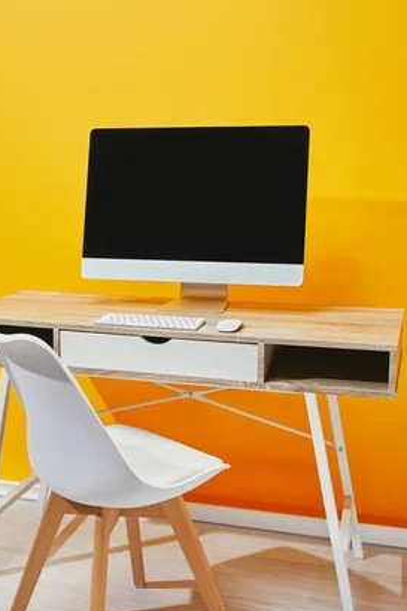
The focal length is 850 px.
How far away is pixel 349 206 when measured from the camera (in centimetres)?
240

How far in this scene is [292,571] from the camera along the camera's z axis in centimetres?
233

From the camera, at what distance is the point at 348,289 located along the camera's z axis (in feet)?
7.99

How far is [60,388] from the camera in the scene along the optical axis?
164cm

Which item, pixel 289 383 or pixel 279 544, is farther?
pixel 279 544

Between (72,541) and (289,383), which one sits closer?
(289,383)

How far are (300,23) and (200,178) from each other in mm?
545

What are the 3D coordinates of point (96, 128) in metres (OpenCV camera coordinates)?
(-0.30, -0.49, 2.36)

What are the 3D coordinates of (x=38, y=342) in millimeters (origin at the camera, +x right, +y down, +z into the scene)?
(-310, 68, 1590)

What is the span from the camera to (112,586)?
2.24m

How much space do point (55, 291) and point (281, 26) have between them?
3.37ft

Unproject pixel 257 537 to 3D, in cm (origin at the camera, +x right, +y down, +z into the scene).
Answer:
(16, 68, 254)

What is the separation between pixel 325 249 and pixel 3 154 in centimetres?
104

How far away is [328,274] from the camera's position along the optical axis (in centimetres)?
244

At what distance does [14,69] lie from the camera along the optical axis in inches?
101

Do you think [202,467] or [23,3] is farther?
[23,3]

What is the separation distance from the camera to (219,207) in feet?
7.18

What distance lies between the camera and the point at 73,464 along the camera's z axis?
5.62 ft

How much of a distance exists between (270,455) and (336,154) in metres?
0.91

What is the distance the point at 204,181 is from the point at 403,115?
1.91 ft

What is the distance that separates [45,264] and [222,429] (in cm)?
75
